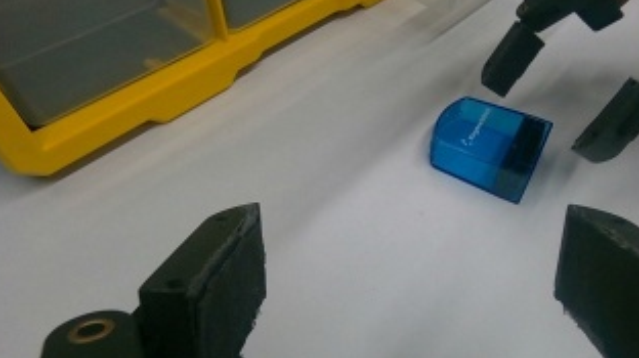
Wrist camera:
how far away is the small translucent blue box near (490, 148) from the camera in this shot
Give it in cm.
23.9 cm.
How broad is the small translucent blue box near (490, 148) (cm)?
5.8 cm.
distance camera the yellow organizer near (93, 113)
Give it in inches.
9.3 in.
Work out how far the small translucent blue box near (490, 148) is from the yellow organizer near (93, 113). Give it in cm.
21.4 cm.
